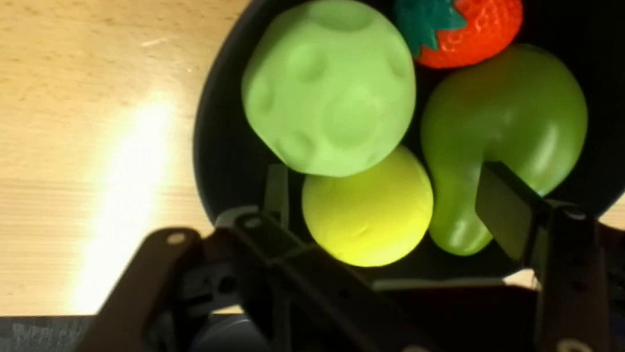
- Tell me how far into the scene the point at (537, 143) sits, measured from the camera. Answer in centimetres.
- about 15.2 cm
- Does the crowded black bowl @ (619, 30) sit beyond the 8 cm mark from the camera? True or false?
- true
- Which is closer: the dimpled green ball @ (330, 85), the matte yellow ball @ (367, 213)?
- the dimpled green ball
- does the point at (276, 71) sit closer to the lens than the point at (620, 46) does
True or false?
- true
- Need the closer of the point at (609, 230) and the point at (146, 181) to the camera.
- the point at (609, 230)
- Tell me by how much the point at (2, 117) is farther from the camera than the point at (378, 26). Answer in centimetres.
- about 6.5 cm
